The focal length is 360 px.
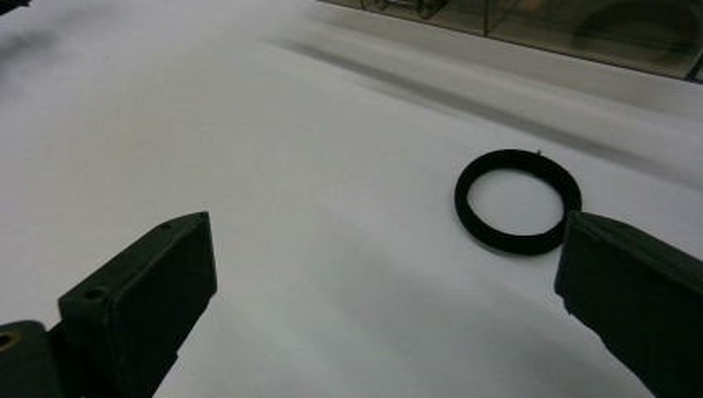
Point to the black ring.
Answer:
(518, 201)

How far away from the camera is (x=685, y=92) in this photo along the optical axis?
15.6 centimetres

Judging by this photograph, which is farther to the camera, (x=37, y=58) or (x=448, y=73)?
(x=37, y=58)

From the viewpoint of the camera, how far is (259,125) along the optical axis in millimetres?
209

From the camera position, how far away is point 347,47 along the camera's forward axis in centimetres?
23.9

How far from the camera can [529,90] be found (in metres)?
0.178

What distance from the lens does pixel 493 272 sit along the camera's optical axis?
128mm

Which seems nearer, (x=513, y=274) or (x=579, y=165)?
(x=513, y=274)

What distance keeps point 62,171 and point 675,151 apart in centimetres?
32.2

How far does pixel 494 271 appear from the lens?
12.8 centimetres

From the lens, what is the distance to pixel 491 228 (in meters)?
0.130

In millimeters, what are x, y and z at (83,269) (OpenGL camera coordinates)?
(-129, -34, -172)

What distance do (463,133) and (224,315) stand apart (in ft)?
0.431

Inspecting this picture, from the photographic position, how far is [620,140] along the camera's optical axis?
0.149 meters

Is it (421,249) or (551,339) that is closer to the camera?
(551,339)

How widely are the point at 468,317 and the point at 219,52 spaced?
25.8 cm

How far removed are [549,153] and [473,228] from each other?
0.173 feet

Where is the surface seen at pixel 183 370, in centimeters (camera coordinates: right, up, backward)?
(-6.1, -6.3, -13.1)
